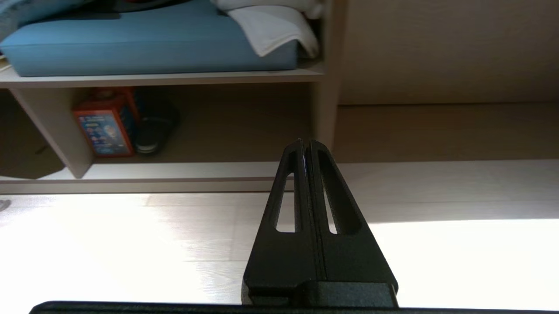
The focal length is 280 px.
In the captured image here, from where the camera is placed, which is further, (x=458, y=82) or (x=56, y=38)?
(x=458, y=82)

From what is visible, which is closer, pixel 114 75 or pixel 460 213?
pixel 114 75

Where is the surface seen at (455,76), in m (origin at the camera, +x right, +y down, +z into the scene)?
(0.758, -0.357, 1.231)

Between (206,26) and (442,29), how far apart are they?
93.0cm

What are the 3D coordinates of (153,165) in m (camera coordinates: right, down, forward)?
(-0.438, 0.020, 0.978)

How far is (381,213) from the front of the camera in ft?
2.956

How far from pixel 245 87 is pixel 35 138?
2.774 ft

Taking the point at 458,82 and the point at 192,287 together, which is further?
the point at 458,82

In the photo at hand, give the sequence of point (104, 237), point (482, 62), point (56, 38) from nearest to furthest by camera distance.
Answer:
point (56, 38)
point (104, 237)
point (482, 62)

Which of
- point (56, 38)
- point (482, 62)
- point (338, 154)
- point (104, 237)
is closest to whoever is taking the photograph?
point (56, 38)

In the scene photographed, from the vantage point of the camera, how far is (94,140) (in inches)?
37.96

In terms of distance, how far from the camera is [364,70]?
1218 millimetres

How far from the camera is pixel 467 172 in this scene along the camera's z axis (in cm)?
101.4

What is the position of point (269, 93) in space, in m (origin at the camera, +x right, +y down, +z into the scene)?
(-0.049, -0.293, 1.263)

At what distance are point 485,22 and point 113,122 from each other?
4.585 feet

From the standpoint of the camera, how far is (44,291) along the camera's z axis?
74.9cm

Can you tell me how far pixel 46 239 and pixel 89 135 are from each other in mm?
346

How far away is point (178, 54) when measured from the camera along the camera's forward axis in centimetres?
68.2

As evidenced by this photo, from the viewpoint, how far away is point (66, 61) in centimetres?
68.5

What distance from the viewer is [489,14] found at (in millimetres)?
1068

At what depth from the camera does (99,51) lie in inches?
26.50

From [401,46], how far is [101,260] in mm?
1295

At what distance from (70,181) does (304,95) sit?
3.066 feet
